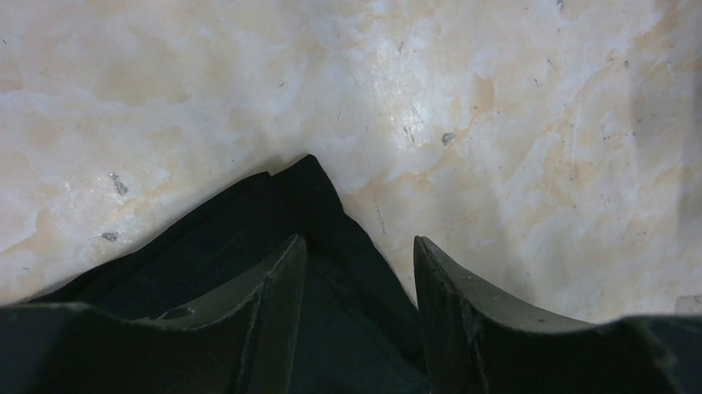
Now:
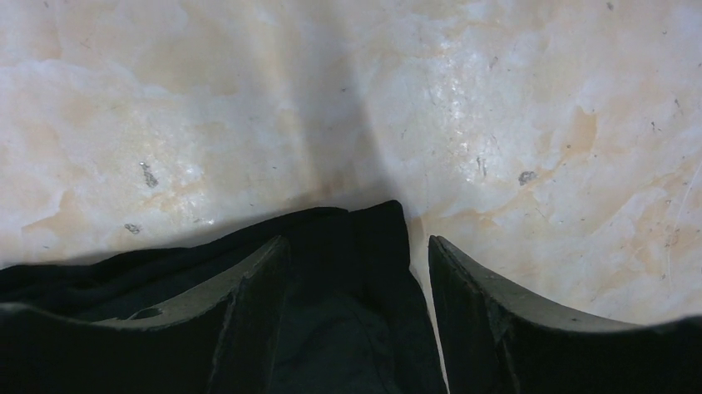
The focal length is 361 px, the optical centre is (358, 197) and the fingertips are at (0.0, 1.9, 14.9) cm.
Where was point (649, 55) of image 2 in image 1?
[519, 26]
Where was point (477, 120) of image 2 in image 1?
[397, 96]
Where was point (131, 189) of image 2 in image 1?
[104, 200]
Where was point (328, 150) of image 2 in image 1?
[278, 138]
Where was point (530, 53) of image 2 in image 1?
[428, 35]
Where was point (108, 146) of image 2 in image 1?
[77, 163]
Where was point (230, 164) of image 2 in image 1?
[193, 163]
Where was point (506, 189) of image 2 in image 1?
[434, 151]
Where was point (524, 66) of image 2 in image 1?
[426, 46]
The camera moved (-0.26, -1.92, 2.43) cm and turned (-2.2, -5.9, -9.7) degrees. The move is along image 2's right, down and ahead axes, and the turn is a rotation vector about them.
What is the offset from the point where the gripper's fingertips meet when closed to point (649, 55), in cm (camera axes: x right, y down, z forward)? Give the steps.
Same point in image 1: (519, 26)
Lens distortion: small
Without the rotation = (519, 26) rotated by (2.2, 5.9, 9.7) degrees = (600, 33)
Shift in x = 600 − 649 = -49 px
Pixels from centre = 600 − 358 = 242 px
Depth = (focal length × move right − pixels from centre × move ahead) ÷ shift = (361 × (-0.26) − 242 × 2.43) ÷ (-49) = (-93.86 − 588.06) ÷ (-49) = -681.92 ÷ (-49) = 13.9 cm
Right of the camera ≈ 11.4 cm
Down from the camera ≈ -5.6 cm
Offset = (right, down, depth) − fingertips = (11.4, -5.6, 13.9) − (0.0, 1.9, 14.9) = (11.4, -7.5, -1.0) cm
Between the fingers? no
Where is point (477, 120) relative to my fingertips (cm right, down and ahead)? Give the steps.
Same point in image 1: (397, 96)
Lens distortion: small
Without the rotation = (397, 96) rotated by (2.2, 5.9, 9.7) degrees = (454, 90)
Shift in y = 90 − 120 = -30 px
Pixels from centre = 90 − 197 = -107 px
Depth = (focal length × move down − pixels from centre × move ahead) ÷ shift = (361 × (-1.92) − (-107) × 2.43) ÷ (-30) = (-693.12 − (-260.01)) ÷ (-30) = -433.11 ÷ (-30) = 14.4 cm
Right of the camera = (x − centre x) × depth ÷ focal length = (477 − 358) × 14.4 ÷ 361 = 4.7 cm
Down from the camera = (y − centre y) × depth ÷ focal length = (120 − 197) × 14.4 ÷ 361 = -3.1 cm
Offset = (right, down, depth) − fingertips = (4.7, -3.1, 14.4) − (0.0, 1.9, 14.9) = (4.7, -5.0, -0.5) cm
Between the fingers? no
